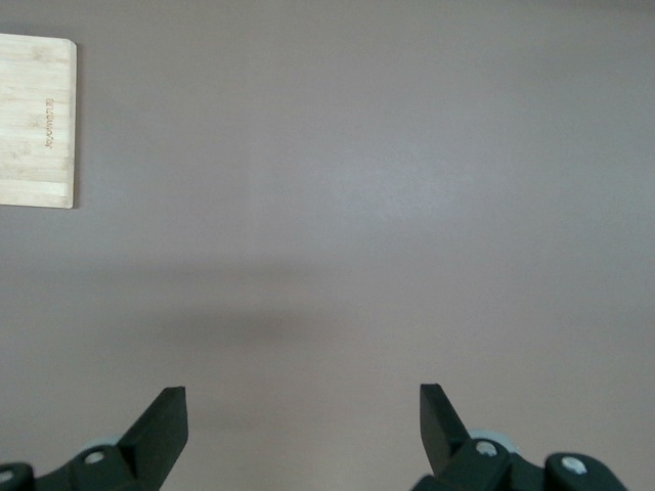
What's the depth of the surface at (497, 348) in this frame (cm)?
About 61.2 cm
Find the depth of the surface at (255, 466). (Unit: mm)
About 618 mm
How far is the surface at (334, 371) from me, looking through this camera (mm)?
About 610 mm
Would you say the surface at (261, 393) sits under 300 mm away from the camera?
No
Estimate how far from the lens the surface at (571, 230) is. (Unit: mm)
About 602 mm
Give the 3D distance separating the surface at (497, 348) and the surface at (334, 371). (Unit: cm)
About 25.7 cm
